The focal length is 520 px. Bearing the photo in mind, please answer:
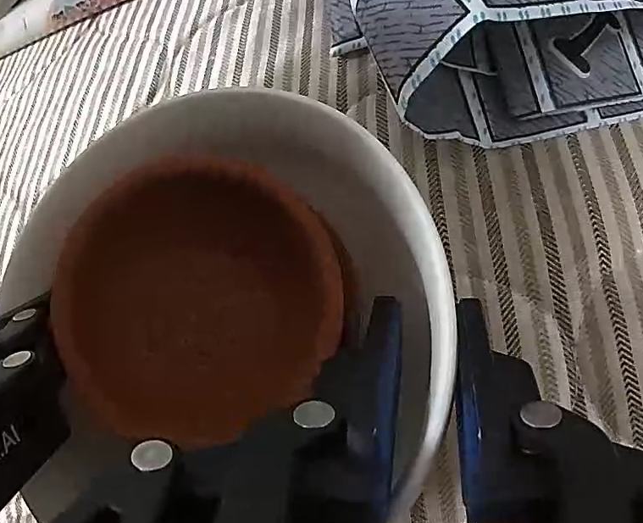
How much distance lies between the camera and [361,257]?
12.1 cm

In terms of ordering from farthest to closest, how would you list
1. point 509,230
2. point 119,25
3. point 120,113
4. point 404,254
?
point 119,25 → point 120,113 → point 509,230 → point 404,254

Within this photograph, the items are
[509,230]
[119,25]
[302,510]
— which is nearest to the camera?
[302,510]

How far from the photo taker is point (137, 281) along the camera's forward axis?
0.129 metres

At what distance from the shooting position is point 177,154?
0.449ft

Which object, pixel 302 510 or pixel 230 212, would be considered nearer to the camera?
pixel 302 510

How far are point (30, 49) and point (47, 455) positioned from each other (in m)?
0.296

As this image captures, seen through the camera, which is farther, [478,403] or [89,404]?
[89,404]

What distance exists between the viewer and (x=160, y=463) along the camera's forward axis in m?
0.075

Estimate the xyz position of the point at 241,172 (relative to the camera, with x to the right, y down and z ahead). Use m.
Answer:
(-0.020, -0.021, 0.123)

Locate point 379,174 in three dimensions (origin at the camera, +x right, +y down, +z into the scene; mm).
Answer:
(12, -18, 107)

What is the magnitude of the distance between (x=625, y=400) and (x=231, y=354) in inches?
4.09

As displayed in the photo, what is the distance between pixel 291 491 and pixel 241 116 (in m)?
0.091

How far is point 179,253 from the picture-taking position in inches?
5.15

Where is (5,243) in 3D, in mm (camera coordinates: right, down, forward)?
(-159, -2, 227)

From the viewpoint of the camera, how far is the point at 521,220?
15.0cm

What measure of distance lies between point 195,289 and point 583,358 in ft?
0.346

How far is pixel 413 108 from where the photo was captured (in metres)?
0.143

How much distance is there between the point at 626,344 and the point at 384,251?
0.076 metres

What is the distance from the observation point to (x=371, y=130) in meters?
0.180

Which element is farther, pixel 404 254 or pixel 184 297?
pixel 184 297

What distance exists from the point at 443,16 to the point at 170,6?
19.5 cm

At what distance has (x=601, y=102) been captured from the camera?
15.0 centimetres
